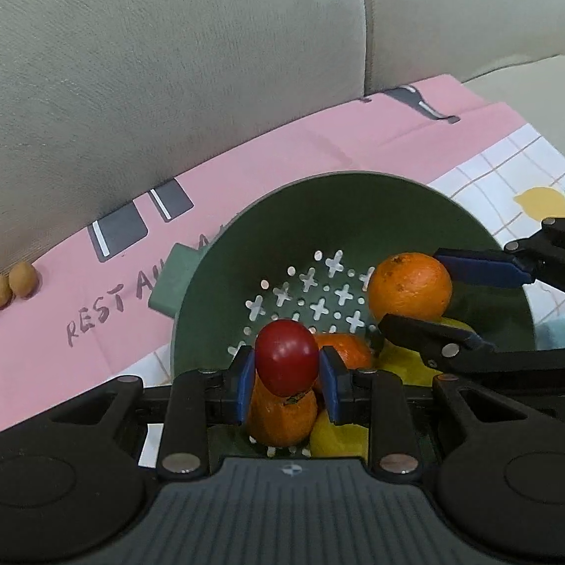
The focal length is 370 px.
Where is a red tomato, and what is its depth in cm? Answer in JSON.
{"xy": [285, 349], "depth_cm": 14.1}
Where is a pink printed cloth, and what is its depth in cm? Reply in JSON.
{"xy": [86, 324], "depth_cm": 22.3}
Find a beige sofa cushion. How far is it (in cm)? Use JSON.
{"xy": [563, 96], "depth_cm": 41.5}
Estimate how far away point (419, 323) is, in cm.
15.5
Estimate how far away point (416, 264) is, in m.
0.178
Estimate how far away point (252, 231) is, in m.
0.186
